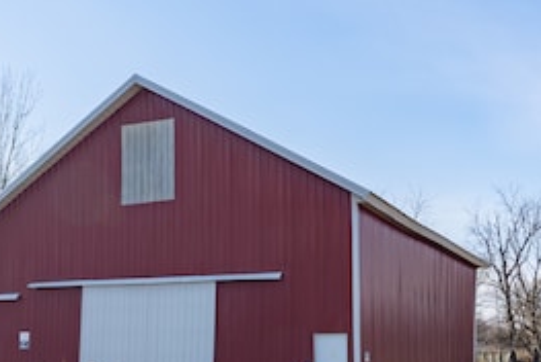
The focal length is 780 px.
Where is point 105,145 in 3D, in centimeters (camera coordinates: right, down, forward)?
(-366, -78, 1741)

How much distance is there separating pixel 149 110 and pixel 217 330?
16.2ft

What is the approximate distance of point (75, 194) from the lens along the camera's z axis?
57.7 feet

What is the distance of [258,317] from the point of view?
1514cm

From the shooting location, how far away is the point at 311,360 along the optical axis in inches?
575

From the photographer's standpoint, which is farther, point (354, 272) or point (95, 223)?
point (95, 223)

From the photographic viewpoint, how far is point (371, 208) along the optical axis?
51.9ft

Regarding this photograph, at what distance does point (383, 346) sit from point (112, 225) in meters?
6.37

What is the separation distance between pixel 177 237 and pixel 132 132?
2616 millimetres

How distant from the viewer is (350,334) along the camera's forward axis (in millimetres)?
14499

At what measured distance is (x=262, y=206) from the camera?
15481 millimetres

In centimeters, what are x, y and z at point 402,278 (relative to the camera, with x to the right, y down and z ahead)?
(298, 224, 1788)

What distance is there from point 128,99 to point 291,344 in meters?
6.43

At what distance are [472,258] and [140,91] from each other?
11.9m

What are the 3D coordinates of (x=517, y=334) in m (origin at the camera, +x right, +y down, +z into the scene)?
(14.58, 9.14, 46.65)

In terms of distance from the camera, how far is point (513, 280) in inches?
1875

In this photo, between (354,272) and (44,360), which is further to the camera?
(44,360)

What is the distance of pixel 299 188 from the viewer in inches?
601

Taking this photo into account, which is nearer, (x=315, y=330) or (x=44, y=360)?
(x=315, y=330)

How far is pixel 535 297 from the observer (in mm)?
46175

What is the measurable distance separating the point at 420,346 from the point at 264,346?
5394 mm
